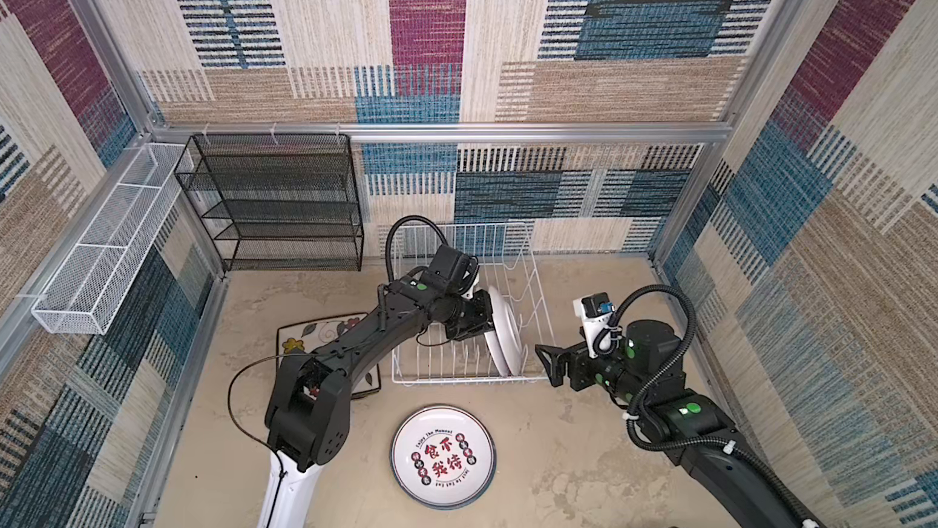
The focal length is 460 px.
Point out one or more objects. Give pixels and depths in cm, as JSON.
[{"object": "black wire shelf", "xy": [267, 201], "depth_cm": 111.2}]
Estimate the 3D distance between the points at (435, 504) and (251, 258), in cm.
80.1
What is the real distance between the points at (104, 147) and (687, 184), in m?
1.23
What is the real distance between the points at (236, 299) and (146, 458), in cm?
41.4
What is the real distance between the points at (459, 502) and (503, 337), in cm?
31.4
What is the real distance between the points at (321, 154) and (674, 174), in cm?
81.9
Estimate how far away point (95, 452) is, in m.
0.80
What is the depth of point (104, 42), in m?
0.80
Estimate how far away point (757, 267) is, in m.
0.91
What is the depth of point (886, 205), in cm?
64.6
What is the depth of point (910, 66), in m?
0.61
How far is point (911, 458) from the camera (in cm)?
62.6
